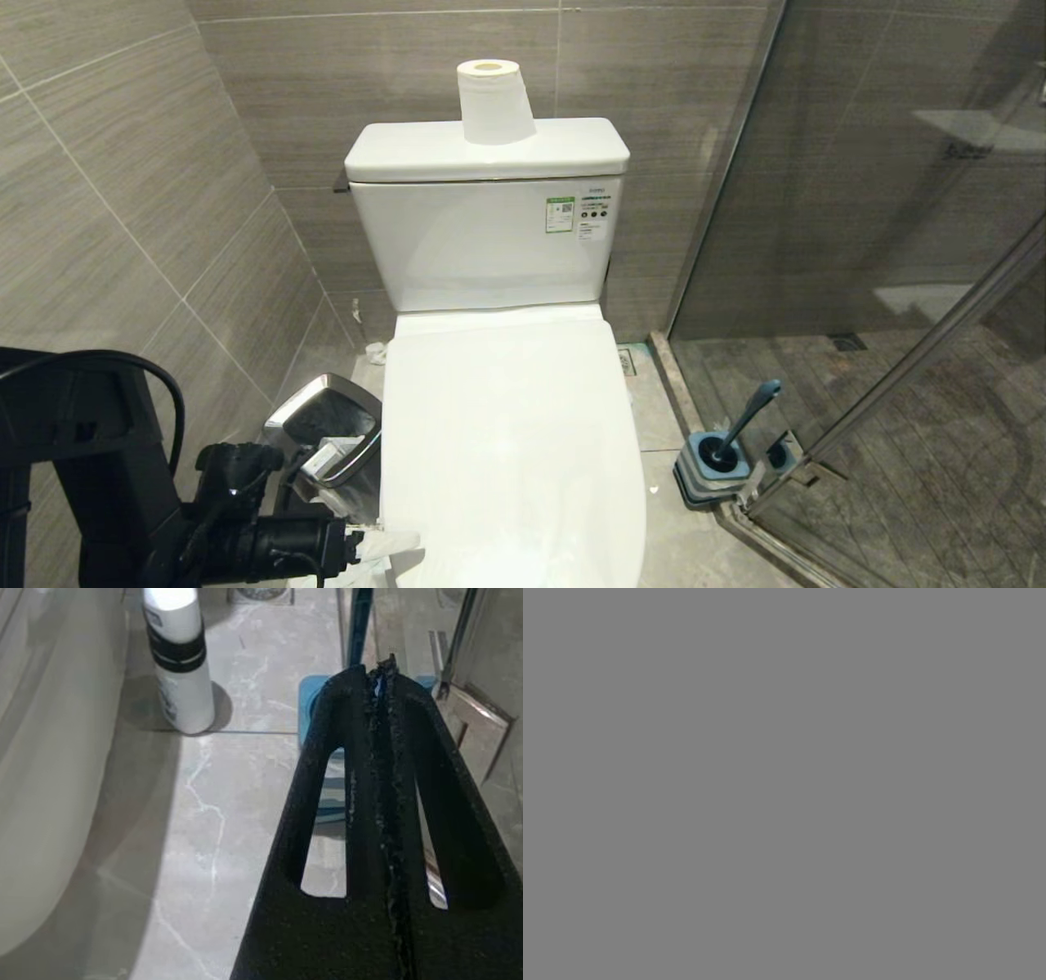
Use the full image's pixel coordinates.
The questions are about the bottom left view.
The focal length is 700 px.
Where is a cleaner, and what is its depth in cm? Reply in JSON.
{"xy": [179, 636], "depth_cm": 76.2}
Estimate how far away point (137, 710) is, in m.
0.929
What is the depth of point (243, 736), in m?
0.900
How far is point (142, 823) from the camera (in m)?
0.827
